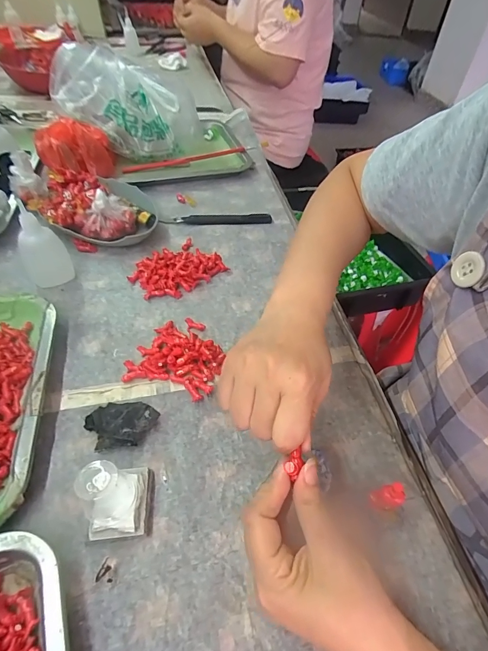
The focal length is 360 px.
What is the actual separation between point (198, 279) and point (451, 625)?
1.291ft

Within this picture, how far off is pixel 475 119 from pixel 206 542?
1.138 feet

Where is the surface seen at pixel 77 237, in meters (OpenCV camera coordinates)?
(-0.205, -0.107, 0.478)

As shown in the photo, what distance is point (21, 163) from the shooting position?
0.493 m

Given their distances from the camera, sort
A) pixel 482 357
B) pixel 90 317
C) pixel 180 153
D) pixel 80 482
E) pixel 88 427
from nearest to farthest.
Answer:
pixel 482 357 → pixel 80 482 → pixel 88 427 → pixel 90 317 → pixel 180 153

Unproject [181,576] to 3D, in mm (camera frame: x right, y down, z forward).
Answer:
(-43, 174, 241)

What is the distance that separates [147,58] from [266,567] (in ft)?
4.219

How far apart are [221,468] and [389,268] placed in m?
0.736

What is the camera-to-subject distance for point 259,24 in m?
0.875

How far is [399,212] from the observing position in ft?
1.048

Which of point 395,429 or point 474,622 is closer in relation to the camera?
point 474,622

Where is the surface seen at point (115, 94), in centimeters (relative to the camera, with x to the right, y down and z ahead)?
(-18.9, -34.1, 58.6)

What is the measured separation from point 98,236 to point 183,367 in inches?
9.23

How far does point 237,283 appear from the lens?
1.488 ft

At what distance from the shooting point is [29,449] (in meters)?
0.285

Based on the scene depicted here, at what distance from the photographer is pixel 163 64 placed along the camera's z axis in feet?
3.301

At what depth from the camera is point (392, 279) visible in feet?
2.811

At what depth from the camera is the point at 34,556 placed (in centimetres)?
23.4

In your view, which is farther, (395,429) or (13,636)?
(395,429)

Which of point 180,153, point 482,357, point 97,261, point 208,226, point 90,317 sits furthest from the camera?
point 180,153

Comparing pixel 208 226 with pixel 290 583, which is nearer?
pixel 290 583

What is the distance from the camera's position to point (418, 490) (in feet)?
0.919

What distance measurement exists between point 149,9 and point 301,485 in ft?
5.590
